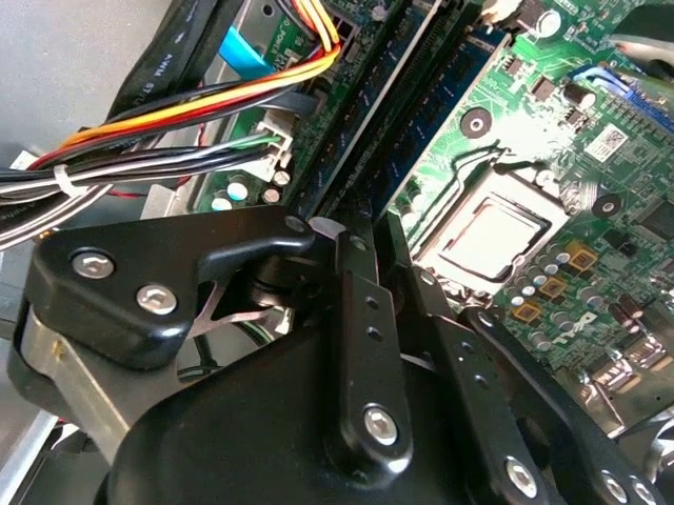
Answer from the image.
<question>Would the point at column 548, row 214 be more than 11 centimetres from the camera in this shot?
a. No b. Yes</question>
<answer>b</answer>
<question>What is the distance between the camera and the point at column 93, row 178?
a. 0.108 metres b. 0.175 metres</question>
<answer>a</answer>
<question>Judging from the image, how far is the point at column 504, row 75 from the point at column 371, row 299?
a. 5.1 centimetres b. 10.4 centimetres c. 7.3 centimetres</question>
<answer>b</answer>
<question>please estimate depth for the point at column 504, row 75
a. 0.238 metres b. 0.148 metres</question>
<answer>b</answer>
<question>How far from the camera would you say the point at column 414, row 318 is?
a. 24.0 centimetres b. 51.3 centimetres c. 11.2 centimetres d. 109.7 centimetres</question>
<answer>c</answer>
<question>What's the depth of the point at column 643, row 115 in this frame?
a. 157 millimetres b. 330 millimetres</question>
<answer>a</answer>
